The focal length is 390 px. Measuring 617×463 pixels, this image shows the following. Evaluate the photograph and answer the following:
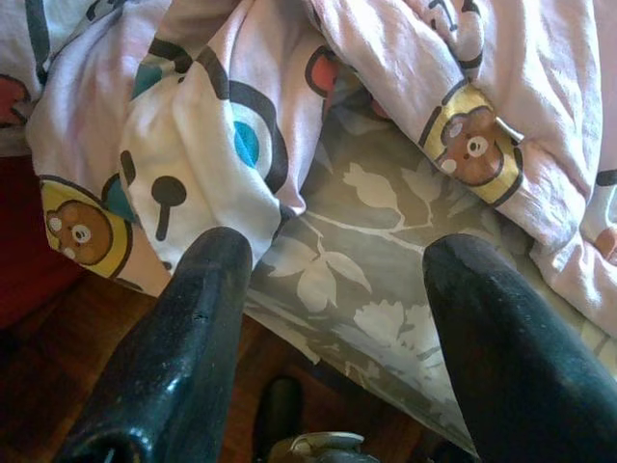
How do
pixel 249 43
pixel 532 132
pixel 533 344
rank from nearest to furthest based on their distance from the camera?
pixel 533 344 → pixel 249 43 → pixel 532 132

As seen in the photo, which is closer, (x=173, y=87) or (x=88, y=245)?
(x=173, y=87)

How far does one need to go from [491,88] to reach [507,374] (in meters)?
0.20

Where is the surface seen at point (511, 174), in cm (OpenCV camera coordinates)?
(12.2, -3.4, 23.3)

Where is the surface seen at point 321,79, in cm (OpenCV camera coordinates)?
(0.7, -8.5, 21.9)

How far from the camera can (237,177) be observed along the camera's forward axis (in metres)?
0.20

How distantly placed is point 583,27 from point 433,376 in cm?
24.7

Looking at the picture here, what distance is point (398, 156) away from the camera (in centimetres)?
27.4

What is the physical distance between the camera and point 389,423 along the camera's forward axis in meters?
0.64

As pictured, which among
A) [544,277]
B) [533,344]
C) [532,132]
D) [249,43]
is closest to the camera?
[533,344]

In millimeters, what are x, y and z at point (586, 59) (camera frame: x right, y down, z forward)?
(167, -102, 230)

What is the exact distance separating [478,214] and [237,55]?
0.18 meters

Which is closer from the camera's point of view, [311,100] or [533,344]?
[533,344]

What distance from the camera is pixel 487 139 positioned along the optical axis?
0.760ft

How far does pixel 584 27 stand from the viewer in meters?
0.23

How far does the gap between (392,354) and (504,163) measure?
156mm

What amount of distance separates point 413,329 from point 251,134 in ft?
0.58

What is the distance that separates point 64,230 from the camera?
0.916 feet

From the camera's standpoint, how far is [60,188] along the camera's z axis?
10.62 inches

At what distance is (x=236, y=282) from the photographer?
83mm

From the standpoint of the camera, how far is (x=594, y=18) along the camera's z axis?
9.06 inches

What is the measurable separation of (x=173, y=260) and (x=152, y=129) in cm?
7.4

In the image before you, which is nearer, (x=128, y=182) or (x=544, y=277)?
(x=128, y=182)
